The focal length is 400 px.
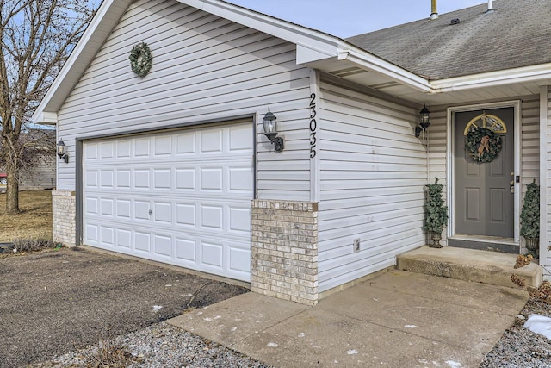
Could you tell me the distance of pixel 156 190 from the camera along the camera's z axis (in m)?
6.52

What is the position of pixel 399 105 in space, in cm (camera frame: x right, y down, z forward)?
(180, -114, 589)

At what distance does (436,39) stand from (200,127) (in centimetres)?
487

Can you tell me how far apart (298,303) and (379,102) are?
113 inches

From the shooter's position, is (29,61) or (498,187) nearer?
(498,187)

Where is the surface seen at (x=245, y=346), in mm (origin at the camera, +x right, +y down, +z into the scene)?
(-243, 1323, 3297)

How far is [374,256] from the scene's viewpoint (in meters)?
5.36

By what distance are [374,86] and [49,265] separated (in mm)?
5676

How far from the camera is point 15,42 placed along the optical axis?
1295 cm

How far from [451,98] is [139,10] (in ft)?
16.6

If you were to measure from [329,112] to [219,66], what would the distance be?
177 centimetres

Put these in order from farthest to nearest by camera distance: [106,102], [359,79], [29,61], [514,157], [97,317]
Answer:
[29,61], [106,102], [514,157], [359,79], [97,317]

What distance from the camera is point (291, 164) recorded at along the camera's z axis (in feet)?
14.9

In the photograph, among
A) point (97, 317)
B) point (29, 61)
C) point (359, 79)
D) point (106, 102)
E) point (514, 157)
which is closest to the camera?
point (97, 317)

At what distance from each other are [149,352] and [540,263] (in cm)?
480

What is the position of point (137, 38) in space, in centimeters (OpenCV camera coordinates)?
(-229, -241, 669)

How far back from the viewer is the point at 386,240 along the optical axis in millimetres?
5582

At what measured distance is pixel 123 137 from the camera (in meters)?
7.14

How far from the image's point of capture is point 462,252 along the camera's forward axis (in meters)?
5.78

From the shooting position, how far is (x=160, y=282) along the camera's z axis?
17.6 ft

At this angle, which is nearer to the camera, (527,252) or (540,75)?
(540,75)

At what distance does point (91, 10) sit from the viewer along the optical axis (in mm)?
13672

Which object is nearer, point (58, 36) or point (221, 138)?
point (221, 138)
